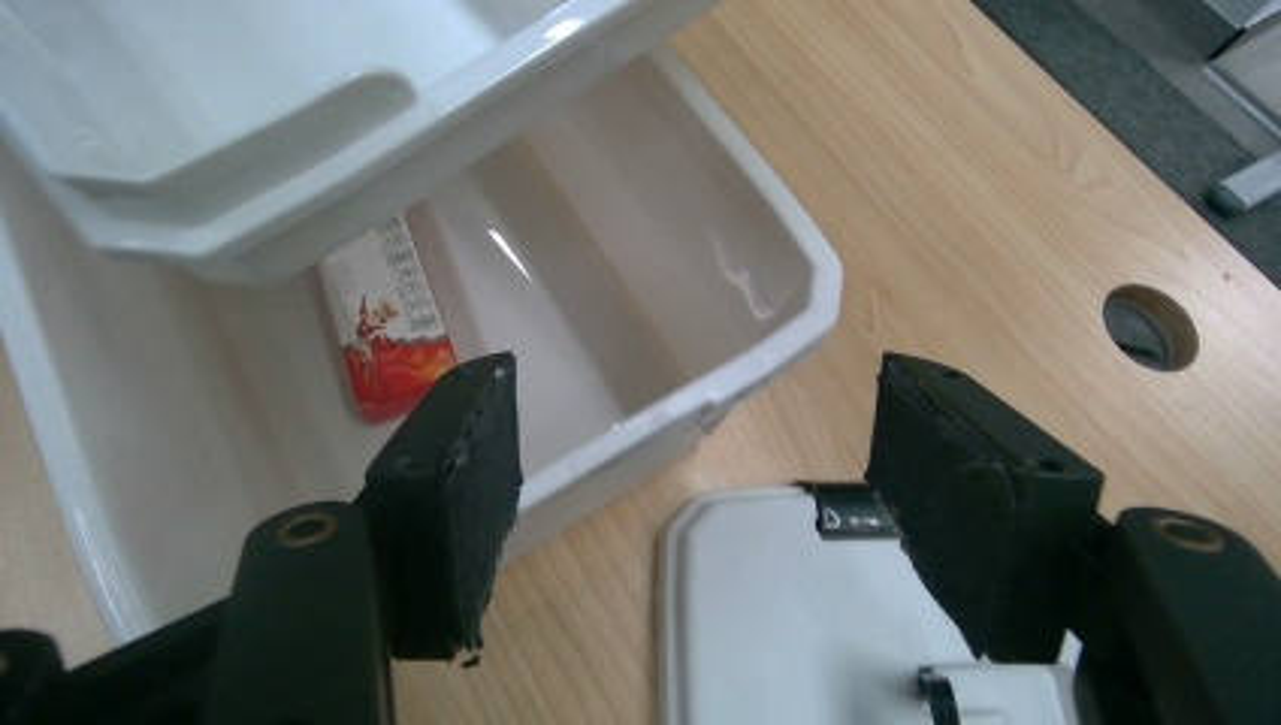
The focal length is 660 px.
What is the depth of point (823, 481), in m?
0.26
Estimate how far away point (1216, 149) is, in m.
1.30
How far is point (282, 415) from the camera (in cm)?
26.9
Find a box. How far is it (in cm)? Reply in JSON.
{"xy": [629, 258], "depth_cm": 30.4}
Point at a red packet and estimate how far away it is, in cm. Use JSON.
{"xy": [397, 351], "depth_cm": 25.7}
